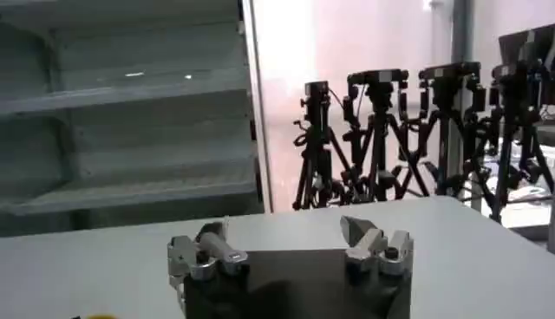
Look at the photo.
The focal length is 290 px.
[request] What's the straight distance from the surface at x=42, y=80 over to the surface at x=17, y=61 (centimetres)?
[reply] 12.2
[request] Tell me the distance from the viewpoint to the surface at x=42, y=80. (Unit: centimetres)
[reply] 125.7
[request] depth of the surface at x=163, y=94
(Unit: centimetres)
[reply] 96.4
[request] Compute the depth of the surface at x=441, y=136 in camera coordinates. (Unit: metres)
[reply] 1.179
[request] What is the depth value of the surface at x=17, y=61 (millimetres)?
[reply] 1142
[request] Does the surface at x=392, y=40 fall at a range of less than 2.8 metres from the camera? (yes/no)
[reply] Yes.
